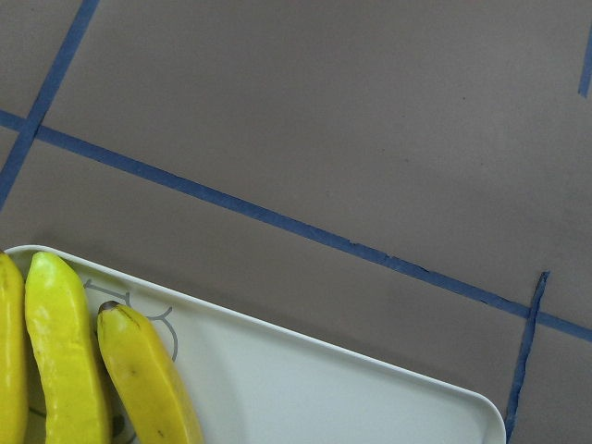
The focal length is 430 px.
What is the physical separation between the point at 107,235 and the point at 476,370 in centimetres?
29.2

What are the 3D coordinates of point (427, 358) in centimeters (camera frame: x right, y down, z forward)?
(10.0, 10.2, 32.7)

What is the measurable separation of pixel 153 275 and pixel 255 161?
0.354ft

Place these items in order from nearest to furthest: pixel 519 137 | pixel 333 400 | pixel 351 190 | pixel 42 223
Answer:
1. pixel 42 223
2. pixel 333 400
3. pixel 351 190
4. pixel 519 137

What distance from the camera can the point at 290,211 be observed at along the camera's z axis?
31.8cm

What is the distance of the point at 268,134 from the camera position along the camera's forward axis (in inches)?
12.61

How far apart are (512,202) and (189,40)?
0.944 feet

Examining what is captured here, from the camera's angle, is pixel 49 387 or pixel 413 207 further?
pixel 413 207

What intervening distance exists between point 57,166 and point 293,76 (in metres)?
0.179

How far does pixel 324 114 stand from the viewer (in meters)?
0.332

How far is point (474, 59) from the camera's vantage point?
1.205 ft

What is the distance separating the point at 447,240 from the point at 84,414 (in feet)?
0.909

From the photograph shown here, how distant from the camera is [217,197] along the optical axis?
307 millimetres

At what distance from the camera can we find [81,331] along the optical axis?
0.252 metres

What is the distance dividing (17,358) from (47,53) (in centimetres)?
20.0

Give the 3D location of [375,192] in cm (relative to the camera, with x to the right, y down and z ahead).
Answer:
(6.1, -2.4, 33.4)

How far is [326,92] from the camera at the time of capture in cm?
33.4

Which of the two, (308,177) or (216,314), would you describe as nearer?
(216,314)

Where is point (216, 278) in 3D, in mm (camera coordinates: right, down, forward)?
(-56, 38, 301)

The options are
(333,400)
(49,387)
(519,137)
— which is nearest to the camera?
(49,387)

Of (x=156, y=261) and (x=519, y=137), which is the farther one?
(x=519, y=137)

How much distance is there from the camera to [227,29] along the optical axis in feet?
1.059

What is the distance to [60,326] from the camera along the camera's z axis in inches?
9.76
